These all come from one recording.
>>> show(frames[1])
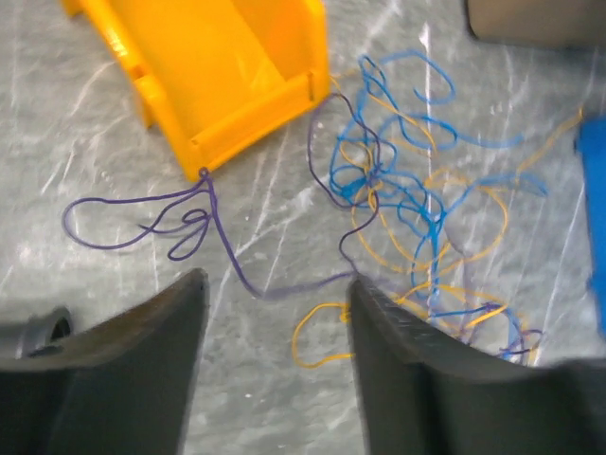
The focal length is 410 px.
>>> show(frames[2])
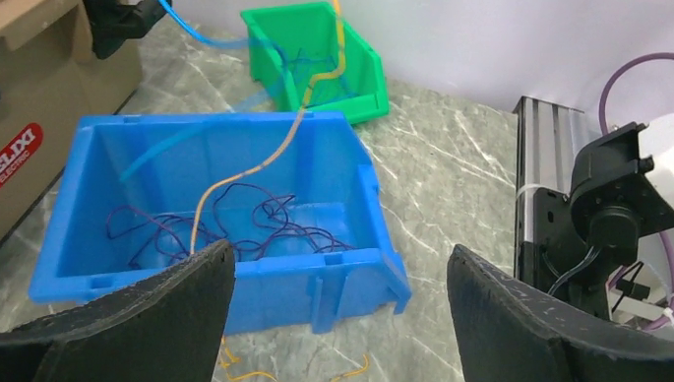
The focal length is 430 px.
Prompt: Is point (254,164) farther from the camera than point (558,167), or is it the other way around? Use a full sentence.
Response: Comparing point (558,167) and point (254,164), the more distant object is point (558,167).

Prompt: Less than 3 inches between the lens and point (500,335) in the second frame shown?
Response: no

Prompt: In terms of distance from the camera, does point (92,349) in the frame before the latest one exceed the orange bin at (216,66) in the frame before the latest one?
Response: no

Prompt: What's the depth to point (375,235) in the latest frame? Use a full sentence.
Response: Point (375,235) in the latest frame has a depth from the camera of 14.2 inches.

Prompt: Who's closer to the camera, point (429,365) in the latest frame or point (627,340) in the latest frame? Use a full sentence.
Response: Out of point (429,365) in the latest frame and point (627,340) in the latest frame, closest to the camera is point (627,340) in the latest frame.

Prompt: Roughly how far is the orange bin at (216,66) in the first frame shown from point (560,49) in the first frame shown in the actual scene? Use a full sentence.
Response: A string stretched from the orange bin at (216,66) in the first frame shown to point (560,49) in the first frame shown would measure 13.9 inches.

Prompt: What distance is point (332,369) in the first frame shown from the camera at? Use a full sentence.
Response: The range from the camera to point (332,369) in the first frame shown is 12.1 inches.

